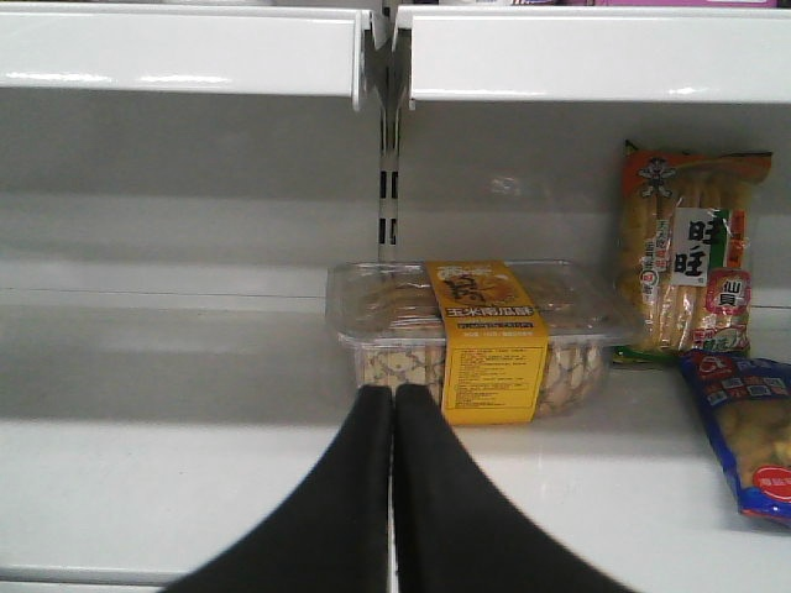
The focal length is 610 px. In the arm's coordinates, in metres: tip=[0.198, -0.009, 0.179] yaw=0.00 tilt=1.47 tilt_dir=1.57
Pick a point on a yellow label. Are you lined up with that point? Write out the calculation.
Yellow label: pixel (476, 335)
Where the gripper would land if lowered straight down: below the image
Gap right in the image ≈ 0.064 m
Gap up in the image ≈ 0.274 m
Image right, in the arm's axes = (cos(yaw), sin(yaw)) = (cos(0.00), sin(0.00)) = (1.000, 0.000)
Image up, in the arm's axes = (-sin(yaw), cos(yaw)) = (0.000, 1.000)
Move = gap right × image right + gap up × image up = 0.064 × (1.000, 0.000) + 0.274 × (0.000, 1.000) = (0.064, 0.274) m
New position = tip + move = (0.198, -0.009) + (0.064, 0.274) = (0.262, 0.265) m
Length of the move = √(0.064² + 0.274²) = 0.281 m
Lined up (within 0.02 m)? 0.281 ≥ 0.02, so no
